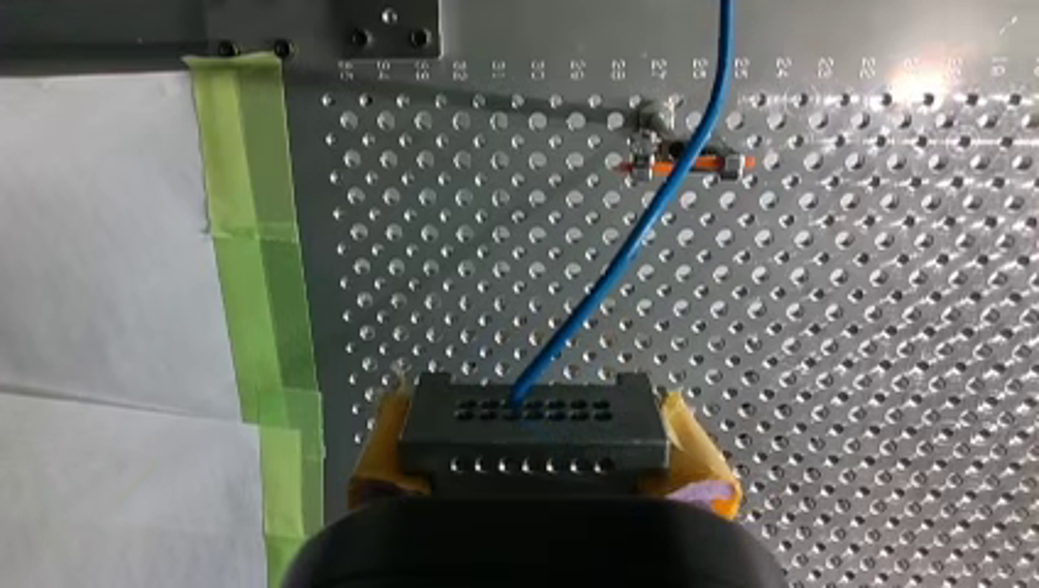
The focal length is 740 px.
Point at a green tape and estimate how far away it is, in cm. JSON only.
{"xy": [238, 91], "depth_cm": 39.1}
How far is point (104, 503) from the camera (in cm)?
50.1
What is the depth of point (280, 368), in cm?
44.3
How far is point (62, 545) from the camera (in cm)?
52.2
